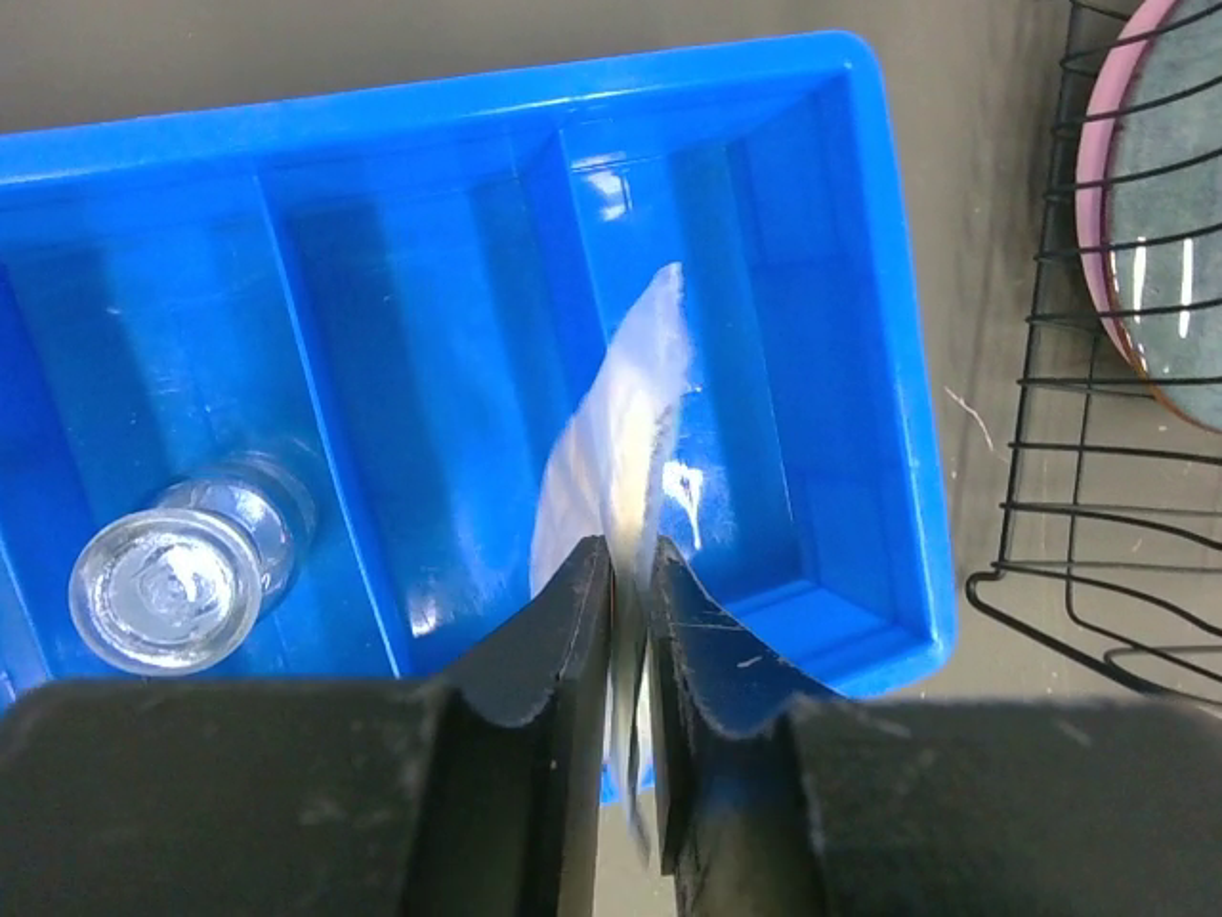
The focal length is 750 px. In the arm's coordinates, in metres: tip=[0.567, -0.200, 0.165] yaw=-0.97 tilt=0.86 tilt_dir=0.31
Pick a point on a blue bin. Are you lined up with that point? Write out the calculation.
Blue bin: at (898, 402)
Spot straight below the gripper: (517, 492)
Offset right in the picture ≈ 0.104 m
Offset up in the picture ≈ 0.032 m
Picture right, in the arm's axes = (cos(yaw), sin(yaw)) = (cos(-0.97), sin(-0.97)) = (0.565, -0.825)
Picture up, in the arm's axes = (-sin(yaw), cos(yaw)) = (0.825, 0.565)
Move = offset right × picture right + offset up × picture up = 0.104 × (0.565, -0.825) + 0.032 × (0.825, 0.565) = (0.085, -0.068) m
Goal = tip + move = (0.567, -0.200) + (0.085, -0.068) = (0.652, -0.268) m
Distance to move = √(0.085² + (-0.068)²) = 0.109 m
Lined up (within 0.02 m)? 0.109 ≥ 0.02, so no
